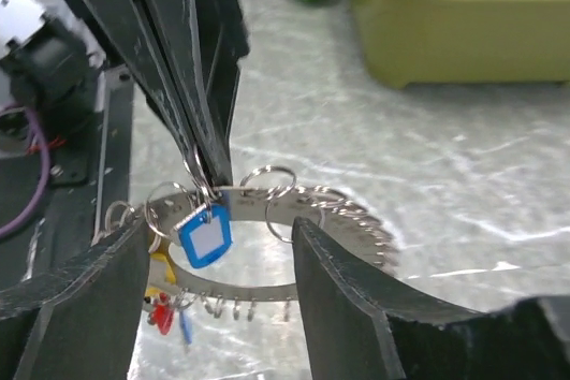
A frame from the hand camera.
What is the lateral distance, with direction, from the gripper tips to the blue tag @ <203, 234>? No need to be exact. -> It comes to 7 mm to the left.
